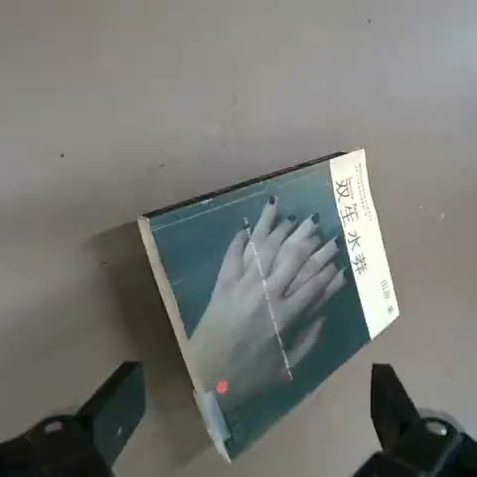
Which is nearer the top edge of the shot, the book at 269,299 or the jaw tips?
the book at 269,299
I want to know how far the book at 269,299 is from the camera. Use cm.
26.7cm
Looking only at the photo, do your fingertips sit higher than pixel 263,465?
yes
